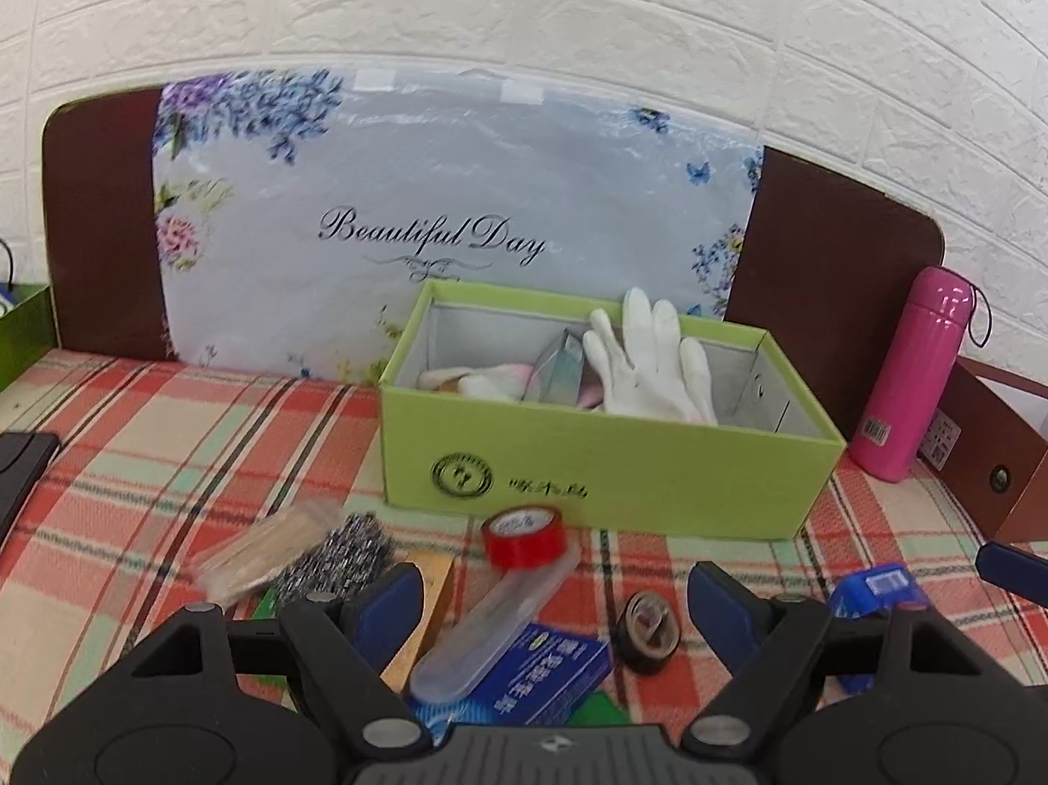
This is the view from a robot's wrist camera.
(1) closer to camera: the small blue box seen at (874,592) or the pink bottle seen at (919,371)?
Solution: The small blue box is closest.
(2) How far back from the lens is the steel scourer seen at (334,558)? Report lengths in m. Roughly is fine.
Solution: 0.22 metres from the camera.
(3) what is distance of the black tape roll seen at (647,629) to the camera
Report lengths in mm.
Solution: The black tape roll seen at (647,629) sits about 275 millimetres away.
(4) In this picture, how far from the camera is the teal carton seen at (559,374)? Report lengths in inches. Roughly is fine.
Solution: About 15 inches.
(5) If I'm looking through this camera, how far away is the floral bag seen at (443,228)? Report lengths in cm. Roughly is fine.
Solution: I'd estimate 39 centimetres.
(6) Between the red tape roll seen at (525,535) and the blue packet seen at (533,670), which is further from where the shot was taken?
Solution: The red tape roll is further away.
